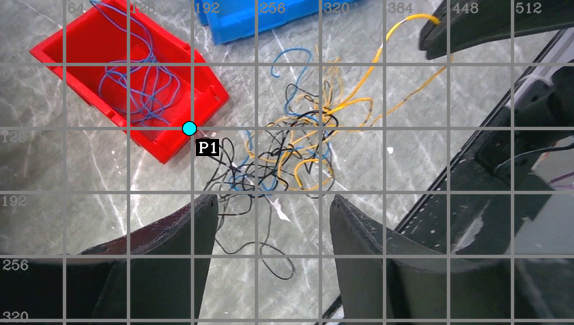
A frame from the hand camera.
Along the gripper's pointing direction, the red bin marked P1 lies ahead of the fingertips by 17.6 centimetres.
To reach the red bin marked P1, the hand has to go left.
